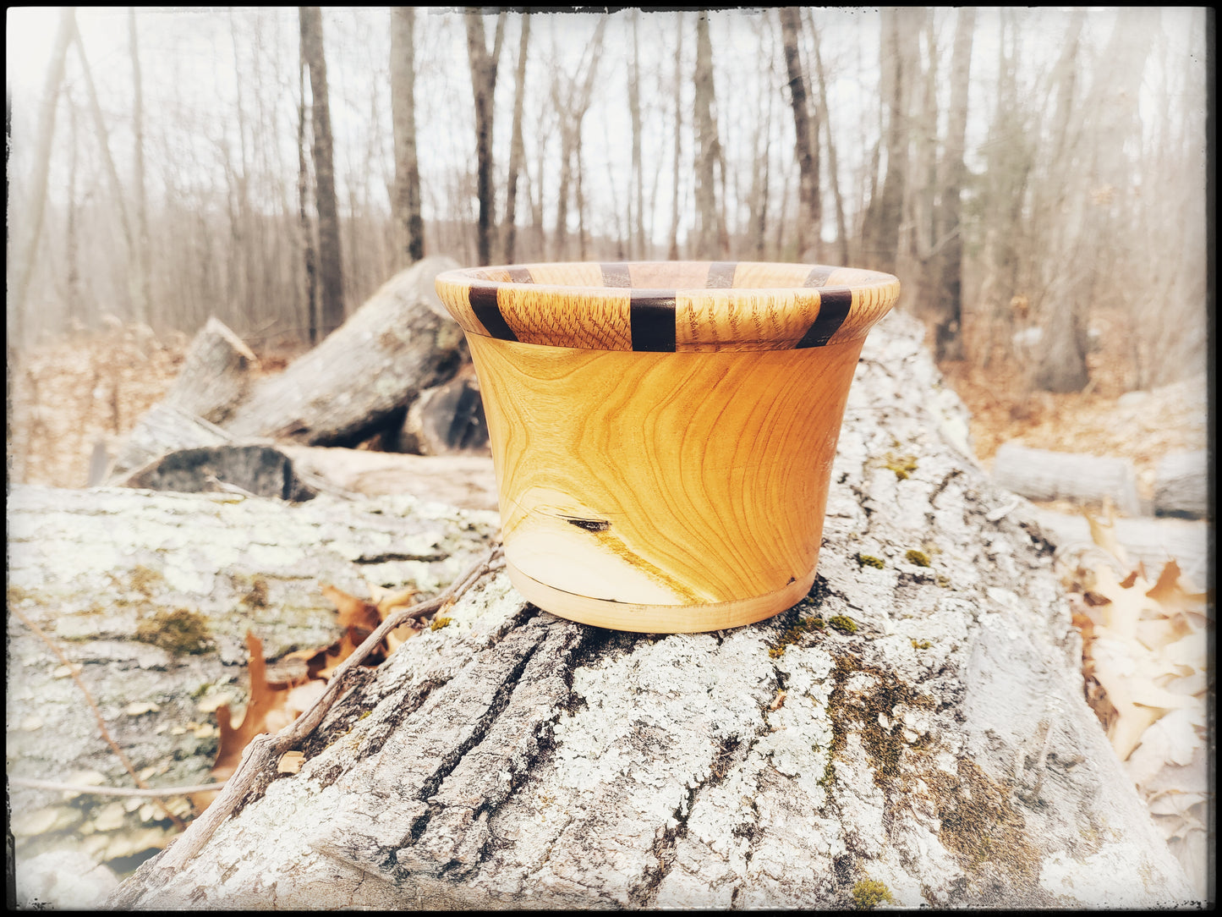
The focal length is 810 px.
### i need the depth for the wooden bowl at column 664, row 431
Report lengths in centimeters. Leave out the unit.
27.1

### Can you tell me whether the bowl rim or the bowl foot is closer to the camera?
bowl rim

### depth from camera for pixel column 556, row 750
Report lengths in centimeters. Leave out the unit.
26.7

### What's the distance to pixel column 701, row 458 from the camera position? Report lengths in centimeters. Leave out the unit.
27.5

